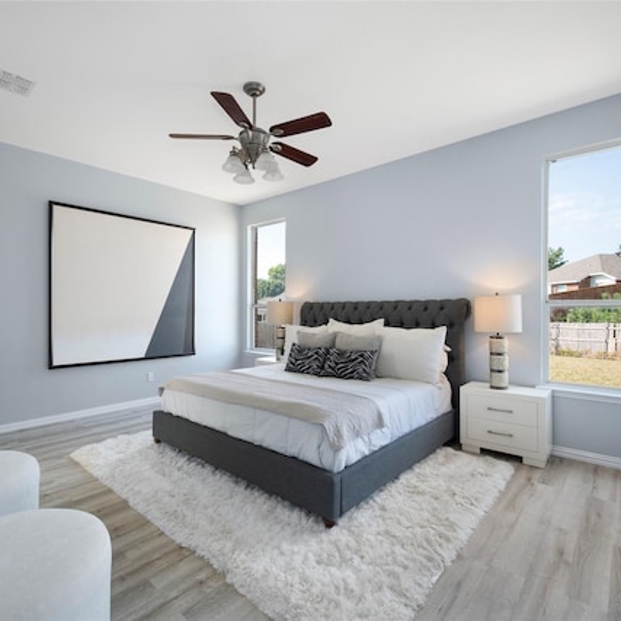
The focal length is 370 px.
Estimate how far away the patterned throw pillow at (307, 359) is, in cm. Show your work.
Edge pixels: (287, 357), (325, 361)
Physical span: about 35.4 cm
Span in the image = sqrt((325 - 287)^2 + (361 - 357)^2) = 38 px
Depth = focal length * physical span / span in the image = 370 * 35.4 / 38 = 344.7 cm
